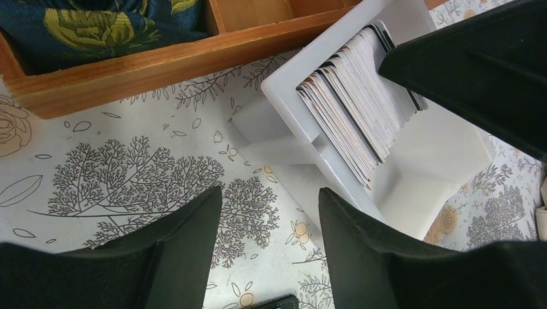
Input: Give the depth of the spot at pixel (345, 288) relative to the camera. Answer in meters.
Output: Around 0.095 m.
Input: Which of the spot at pixel (116, 93) and the spot at pixel (515, 180) is at the front, depth-wise?
Output: The spot at pixel (116, 93).
Input: what depth is the spot at pixel (11, 204) at
Answer in meters.
Output: Around 0.128 m.
Input: Along the viewing direction, how far away is the spot at pixel (479, 52) in meters?
Output: Around 0.111 m.
Input: Please tell me the depth of the spot at pixel (349, 157) as seen from the camera. Answer in meters.
Output: Around 0.124 m.
Input: Please estimate how far the spot at pixel (479, 52) lies from the spot at pixel (345, 288). Answer in meters.
Output: Around 0.107 m.
Input: Is the spot at pixel (218, 31) in excess of 0.08 m from the lens? Yes or no?
Output: Yes.
